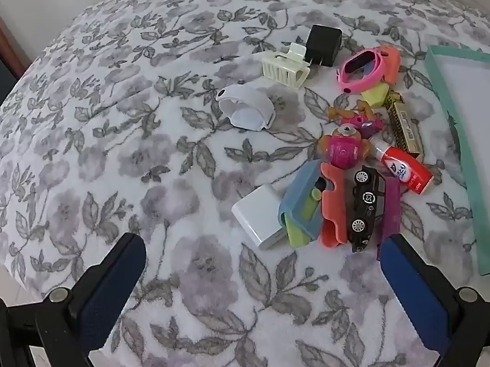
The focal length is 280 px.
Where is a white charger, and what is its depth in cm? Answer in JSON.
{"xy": [256, 212], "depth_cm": 22.5}
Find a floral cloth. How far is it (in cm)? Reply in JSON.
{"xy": [112, 136], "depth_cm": 32.8}
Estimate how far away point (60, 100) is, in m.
0.402
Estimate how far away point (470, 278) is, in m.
0.183
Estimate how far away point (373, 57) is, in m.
0.304
